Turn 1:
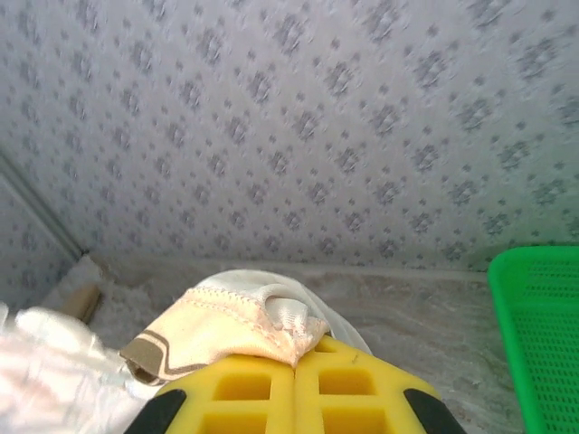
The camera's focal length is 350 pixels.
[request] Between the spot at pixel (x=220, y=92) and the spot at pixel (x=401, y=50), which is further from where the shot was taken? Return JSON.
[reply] {"result": "spot at pixel (x=220, y=92)"}
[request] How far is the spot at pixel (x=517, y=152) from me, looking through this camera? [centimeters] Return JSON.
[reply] {"result_cm": 48.2}
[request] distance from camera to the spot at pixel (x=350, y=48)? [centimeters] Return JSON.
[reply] {"result_cm": 44.5}
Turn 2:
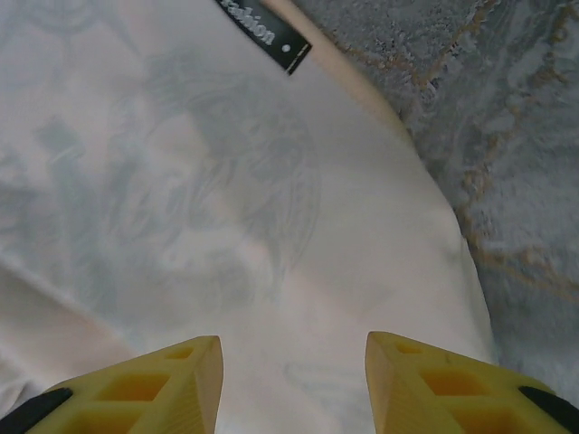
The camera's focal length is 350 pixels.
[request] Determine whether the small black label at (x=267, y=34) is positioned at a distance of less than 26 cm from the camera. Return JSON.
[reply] {"result": true}
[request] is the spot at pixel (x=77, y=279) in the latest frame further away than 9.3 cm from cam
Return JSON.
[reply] {"result": true}
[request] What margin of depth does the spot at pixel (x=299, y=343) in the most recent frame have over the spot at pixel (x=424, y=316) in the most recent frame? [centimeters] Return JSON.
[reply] {"result_cm": 2.6}
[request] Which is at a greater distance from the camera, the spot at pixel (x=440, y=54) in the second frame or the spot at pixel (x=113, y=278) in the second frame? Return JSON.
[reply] {"result": "spot at pixel (x=113, y=278) in the second frame"}
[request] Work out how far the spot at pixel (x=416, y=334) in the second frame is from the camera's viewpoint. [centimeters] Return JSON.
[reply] {"result_cm": 15.5}
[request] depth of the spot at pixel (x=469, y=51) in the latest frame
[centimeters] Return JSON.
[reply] {"result_cm": 13.6}
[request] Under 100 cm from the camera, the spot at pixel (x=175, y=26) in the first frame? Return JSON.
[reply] {"result": true}
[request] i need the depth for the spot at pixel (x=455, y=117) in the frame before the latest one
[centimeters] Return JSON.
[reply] {"result_cm": 47.0}
